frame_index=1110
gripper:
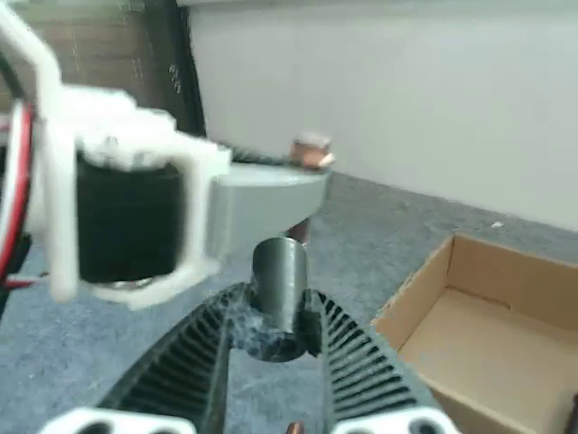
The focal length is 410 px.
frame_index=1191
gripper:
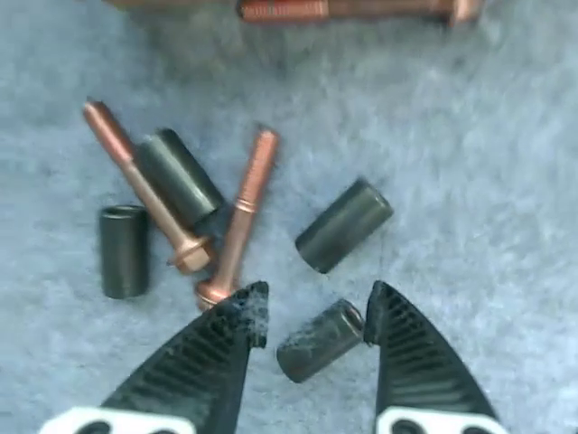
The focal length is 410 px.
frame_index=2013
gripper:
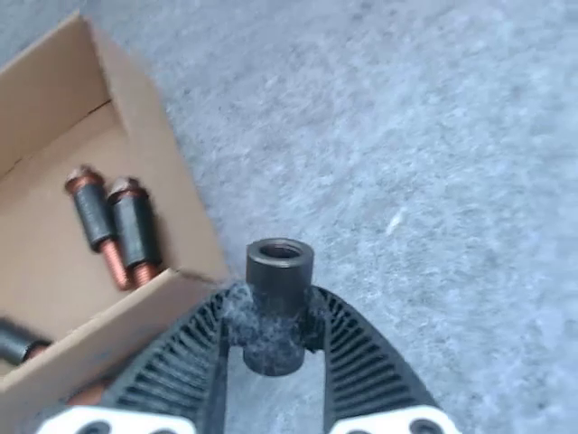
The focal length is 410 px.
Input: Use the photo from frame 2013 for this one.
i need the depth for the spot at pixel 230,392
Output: Roughly 183mm.
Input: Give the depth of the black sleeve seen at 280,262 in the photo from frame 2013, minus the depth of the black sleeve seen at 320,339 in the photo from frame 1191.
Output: -53mm.
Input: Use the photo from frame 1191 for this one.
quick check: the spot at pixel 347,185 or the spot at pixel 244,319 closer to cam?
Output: The spot at pixel 244,319.
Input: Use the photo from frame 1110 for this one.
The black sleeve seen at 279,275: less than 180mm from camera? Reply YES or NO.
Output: YES.
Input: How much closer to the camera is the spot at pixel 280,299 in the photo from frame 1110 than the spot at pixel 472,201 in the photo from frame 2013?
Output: 63mm.
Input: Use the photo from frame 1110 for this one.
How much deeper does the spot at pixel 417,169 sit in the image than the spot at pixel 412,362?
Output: Roughly 243mm.
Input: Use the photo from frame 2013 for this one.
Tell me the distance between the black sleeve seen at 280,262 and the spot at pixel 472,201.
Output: Roughly 109mm.
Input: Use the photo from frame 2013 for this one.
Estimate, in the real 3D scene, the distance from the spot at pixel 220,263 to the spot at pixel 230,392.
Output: Roughly 58mm.
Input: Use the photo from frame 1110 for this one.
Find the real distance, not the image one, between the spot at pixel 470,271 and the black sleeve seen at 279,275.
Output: Roughly 257mm.
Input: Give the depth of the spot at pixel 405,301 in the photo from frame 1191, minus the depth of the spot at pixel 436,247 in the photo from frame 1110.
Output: -291mm.
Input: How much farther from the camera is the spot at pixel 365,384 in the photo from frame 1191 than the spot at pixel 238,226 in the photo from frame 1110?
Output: 58mm.
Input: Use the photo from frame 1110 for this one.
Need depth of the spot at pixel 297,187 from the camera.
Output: Roughly 133mm.
